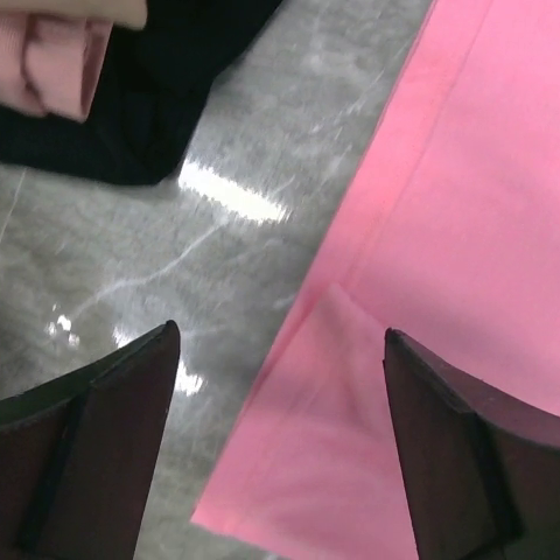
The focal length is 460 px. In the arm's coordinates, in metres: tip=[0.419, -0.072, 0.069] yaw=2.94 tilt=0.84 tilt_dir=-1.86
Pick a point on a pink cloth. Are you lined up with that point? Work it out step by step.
Pink cloth: pixel (36, 64)
Where the gripper would land, going straight down: (273, 316)
Gap right in the picture ≈ -0.074 m
Gap up in the picture ≈ 0.084 m
Picture right, in the arm's axes = (cos(yaw), sin(yaw)) = (cos(2.94), sin(2.94)) = (-0.980, 0.200)
Picture up, in the arm's axes = (-sin(yaw), cos(yaw)) = (-0.200, -0.980)
Move = gap right × picture right + gap up × picture up = -0.074 × (-0.980, 0.200) + 0.084 × (-0.200, -0.980) = (0.056, -0.097) m
Goal = tip + move = (0.419, -0.072) + (0.056, -0.097) = (0.475, -0.169) m
Distance to move = √(0.056² + (-0.097)²) = 0.112 m
Lined up (within 0.02 m)? 0.112 ≥ 0.02, so no
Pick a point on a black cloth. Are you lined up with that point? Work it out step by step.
Black cloth: pixel (161, 69)
Where the gripper would land, going straight down: (273, 316)
Gap right in the picture ≈ -0.044 m
Gap up in the picture ≈ 0.097 m
Picture right, in the arm's axes = (cos(yaw), sin(yaw)) = (cos(2.94), sin(2.94)) = (-0.980, 0.200)
Picture up, in the arm's axes = (-sin(yaw), cos(yaw)) = (-0.200, -0.980)
Move = gap right × picture right + gap up × picture up = -0.044 × (-0.980, 0.200) + 0.097 × (-0.200, -0.980) = (0.024, -0.104) m
Goal = tip + move = (0.419, -0.072) + (0.024, -0.104) = (0.443, -0.176) m
Distance to move = √(0.024² + (-0.104)²) = 0.107 m
Lined up (within 0.02 m)? 0.107 ≥ 0.02, so no
